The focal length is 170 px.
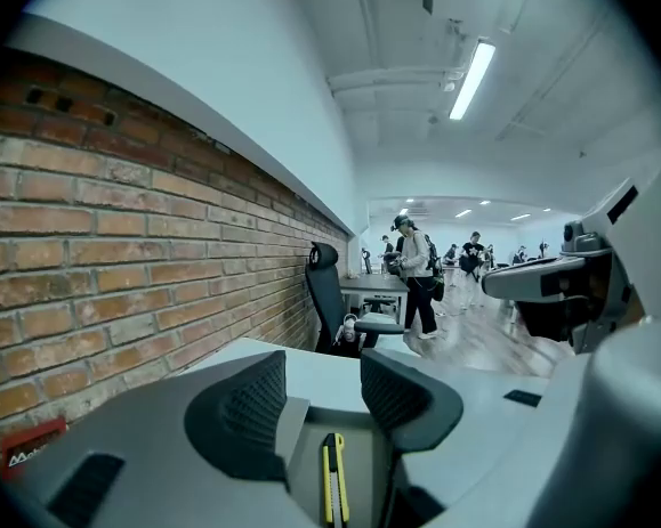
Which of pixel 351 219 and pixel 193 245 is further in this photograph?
pixel 351 219

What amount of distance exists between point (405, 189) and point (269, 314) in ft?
9.735

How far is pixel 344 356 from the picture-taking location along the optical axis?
1068 mm

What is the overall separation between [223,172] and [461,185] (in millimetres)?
3464

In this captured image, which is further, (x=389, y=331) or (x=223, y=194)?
(x=389, y=331)

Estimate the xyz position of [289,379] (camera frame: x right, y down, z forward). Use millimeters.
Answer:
(-102, 292, 379)

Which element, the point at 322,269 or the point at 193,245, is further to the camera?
the point at 322,269

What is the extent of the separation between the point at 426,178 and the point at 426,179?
0.020m

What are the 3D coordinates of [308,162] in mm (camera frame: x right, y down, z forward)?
(-115, -560, 868)

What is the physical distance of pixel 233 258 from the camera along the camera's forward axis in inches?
21.85

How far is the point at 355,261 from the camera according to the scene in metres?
3.018

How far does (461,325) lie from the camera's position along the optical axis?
2.200 meters

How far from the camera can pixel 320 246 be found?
1.004 metres

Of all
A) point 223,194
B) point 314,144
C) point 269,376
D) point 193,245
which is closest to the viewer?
point 269,376

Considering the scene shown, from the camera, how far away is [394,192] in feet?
9.225

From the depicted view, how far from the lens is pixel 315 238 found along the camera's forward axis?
4.517ft

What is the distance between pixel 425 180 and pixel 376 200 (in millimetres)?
932

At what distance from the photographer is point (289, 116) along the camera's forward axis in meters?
0.628

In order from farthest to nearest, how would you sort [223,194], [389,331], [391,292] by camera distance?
1. [391,292]
2. [389,331]
3. [223,194]

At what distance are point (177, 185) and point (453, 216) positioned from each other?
18.199 ft

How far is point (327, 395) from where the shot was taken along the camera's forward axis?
327 millimetres

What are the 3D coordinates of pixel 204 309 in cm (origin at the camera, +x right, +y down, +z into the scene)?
(-37.4, 13.6, 43.4)

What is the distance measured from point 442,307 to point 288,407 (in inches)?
147.44
